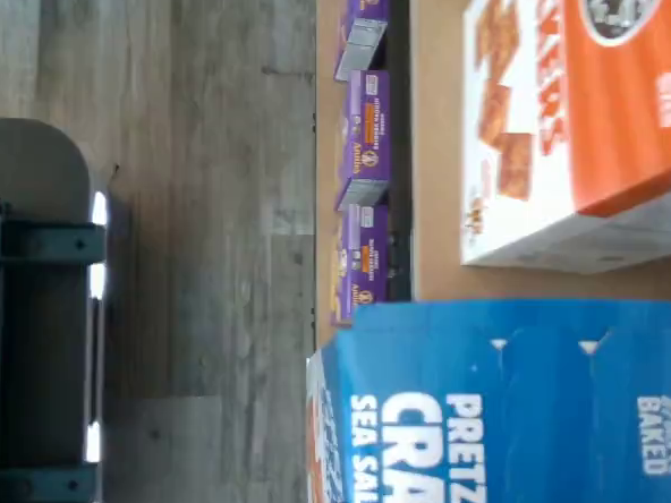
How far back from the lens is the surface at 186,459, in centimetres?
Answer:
about 101.6 cm
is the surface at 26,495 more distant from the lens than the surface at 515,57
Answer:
yes
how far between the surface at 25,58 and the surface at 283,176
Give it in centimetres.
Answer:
about 43.4 cm
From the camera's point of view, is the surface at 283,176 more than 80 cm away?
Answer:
yes
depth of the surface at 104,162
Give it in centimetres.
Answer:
about 107.2 cm
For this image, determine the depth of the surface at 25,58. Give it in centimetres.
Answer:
about 108.2 cm
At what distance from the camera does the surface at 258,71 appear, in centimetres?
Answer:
about 112.3 cm
